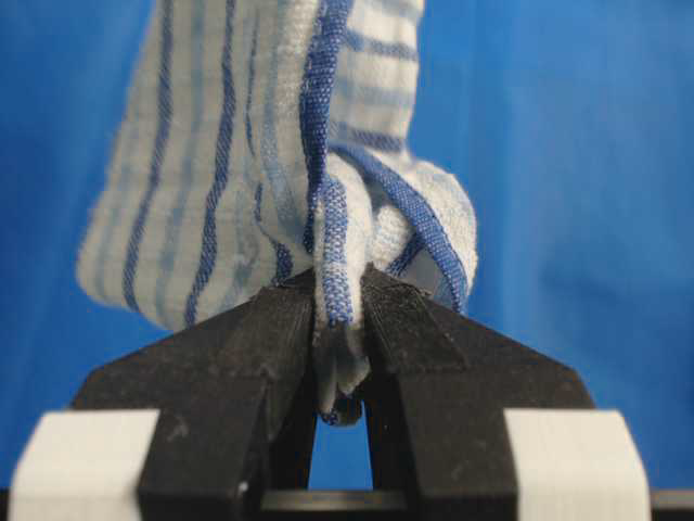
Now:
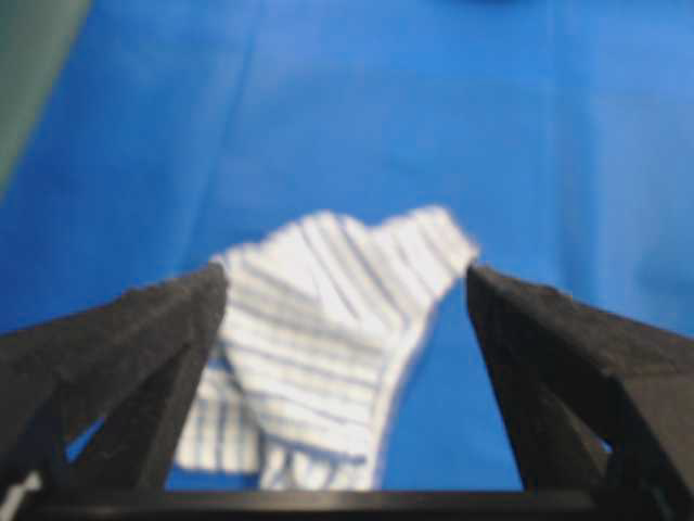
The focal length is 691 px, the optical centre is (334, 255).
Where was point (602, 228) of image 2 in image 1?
[512, 209]
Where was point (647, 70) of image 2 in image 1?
[567, 45]
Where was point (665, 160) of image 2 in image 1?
[579, 140]
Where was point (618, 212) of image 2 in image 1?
[529, 192]
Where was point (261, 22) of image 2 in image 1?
out of view
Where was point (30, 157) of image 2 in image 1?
out of view
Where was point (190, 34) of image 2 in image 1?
out of view
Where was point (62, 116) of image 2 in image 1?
out of view
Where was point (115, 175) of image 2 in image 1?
out of view
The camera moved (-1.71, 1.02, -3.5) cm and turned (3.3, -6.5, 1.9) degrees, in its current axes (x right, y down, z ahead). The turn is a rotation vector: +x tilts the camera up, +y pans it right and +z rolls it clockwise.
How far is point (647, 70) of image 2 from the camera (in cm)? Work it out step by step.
Match in image 1: (567, 45)
Lens distortion: small
Without the rotation = (567, 45) rotated by (-3.3, 6.5, -1.9) degrees = (647, 70)
Shift in x = 647 - 647 = 0 px, too small to triangulate
Estimated depth ≈ 60.9 cm
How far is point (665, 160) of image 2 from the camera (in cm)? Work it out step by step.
Match in image 1: (579, 140)
Lens distortion: small
Without the rotation = (579, 140) rotated by (-3.3, 6.5, -1.9) degrees = (665, 166)
Shift in y = 166 - 160 = 6 px, too small to triangulate
Estimated depth ≈ 55.7 cm
